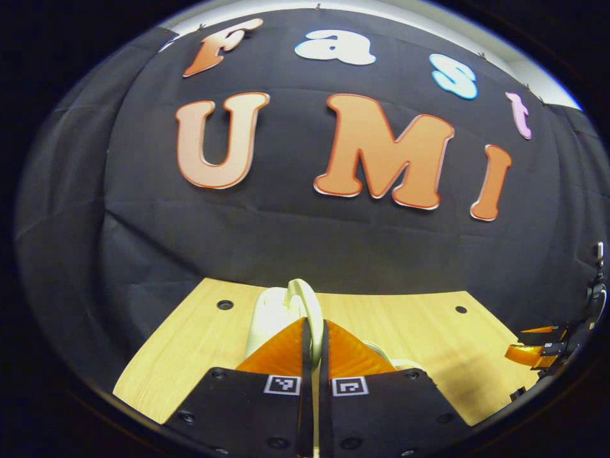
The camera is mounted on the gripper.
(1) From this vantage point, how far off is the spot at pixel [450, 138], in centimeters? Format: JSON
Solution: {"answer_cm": 42.3}
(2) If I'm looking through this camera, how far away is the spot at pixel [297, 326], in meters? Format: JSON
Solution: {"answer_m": 0.125}
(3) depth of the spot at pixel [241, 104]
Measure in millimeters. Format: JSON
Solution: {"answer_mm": 431}
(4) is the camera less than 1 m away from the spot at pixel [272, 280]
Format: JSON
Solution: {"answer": true}
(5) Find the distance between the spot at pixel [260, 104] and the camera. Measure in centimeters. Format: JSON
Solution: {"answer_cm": 43.0}
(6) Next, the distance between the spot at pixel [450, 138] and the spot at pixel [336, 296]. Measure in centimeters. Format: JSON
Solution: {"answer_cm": 69.9}
